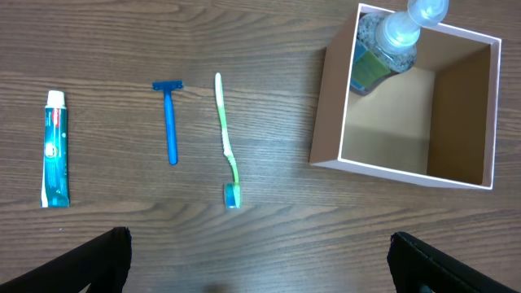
<question>To put the box near <409, 133> at the image centre by turning the camera, should the camera turn right or left?</question>
<answer>Right</answer>
<question>Would a sideways shift to the camera's left take the gripper toward or away from the teal toothpaste tube?</question>
<answer>Toward</answer>
